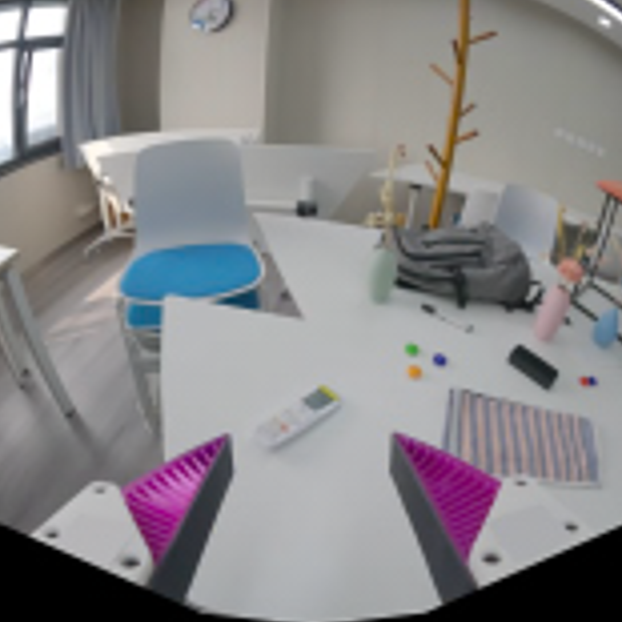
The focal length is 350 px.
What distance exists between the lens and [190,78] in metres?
2.209

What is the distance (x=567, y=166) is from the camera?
221.6 centimetres

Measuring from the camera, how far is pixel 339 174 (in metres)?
1.672

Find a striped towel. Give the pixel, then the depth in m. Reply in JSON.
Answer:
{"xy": [523, 439], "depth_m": 0.517}

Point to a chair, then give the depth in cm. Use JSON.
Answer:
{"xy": [186, 242], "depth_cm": 121.7}

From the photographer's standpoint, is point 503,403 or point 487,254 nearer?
point 503,403

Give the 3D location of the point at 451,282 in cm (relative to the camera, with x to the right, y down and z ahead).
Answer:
(37.4, -7.5, 88.4)

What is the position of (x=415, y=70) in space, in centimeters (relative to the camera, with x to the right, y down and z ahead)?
(81.9, -189.6, 219.5)

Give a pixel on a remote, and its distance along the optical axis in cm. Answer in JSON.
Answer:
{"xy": [302, 419], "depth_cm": 54.5}

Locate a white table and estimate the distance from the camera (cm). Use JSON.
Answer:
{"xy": [306, 363], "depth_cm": 68.5}

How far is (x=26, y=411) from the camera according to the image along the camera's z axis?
129.8 centimetres

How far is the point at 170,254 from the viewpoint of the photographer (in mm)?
1147

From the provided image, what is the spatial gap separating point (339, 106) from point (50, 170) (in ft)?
8.204

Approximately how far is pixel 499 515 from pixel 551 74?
329.0 centimetres

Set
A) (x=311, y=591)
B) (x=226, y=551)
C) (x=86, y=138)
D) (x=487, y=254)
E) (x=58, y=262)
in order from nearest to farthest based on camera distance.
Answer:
(x=311, y=591) → (x=226, y=551) → (x=487, y=254) → (x=86, y=138) → (x=58, y=262)

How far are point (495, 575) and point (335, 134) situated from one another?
9.932ft

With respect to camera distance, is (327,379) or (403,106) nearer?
(327,379)

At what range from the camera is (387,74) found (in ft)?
7.457

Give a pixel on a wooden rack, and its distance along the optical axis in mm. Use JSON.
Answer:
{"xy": [459, 94], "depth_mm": 1096}

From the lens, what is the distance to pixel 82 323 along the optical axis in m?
1.898

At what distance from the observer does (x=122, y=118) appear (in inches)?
110.29

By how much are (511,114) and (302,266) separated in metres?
2.492
